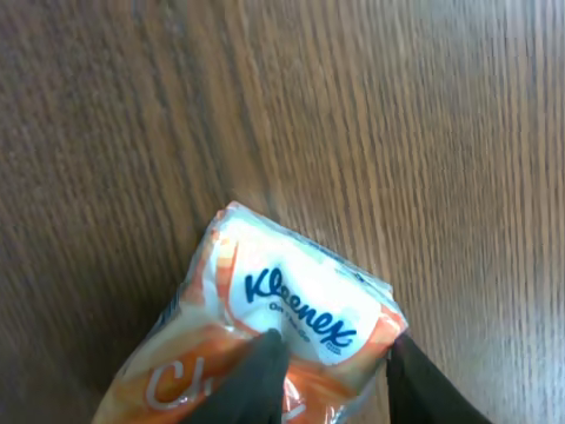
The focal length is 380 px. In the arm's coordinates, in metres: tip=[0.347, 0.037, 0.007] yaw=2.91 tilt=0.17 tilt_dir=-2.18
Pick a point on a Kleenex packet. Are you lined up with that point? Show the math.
Kleenex packet: pixel (297, 309)
Spot straight below the gripper: (333, 350)
Gap right in the picture: about -0.009 m
Gap up in the picture: about 0.015 m
Picture right, in the arm's axes = (cos(yaw), sin(yaw)) = (cos(2.91), sin(2.91)) = (-0.973, 0.230)
Picture up, in the arm's axes = (-sin(yaw), cos(yaw)) = (-0.230, -0.973)
Move = gap right * picture right + gap up * picture up = -0.009 * (-0.973, 0.230) + 0.015 * (-0.230, -0.973) = (0.005, -0.017) m
Target = tip + move = (0.347, 0.037) + (0.005, -0.017) = (0.352, 0.020) m
Distance to move = sqrt(0.005^2 + (-0.017)^2) = 0.018 m
Lined up (within 0.02 m)? 0.018 < 0.02, so yes
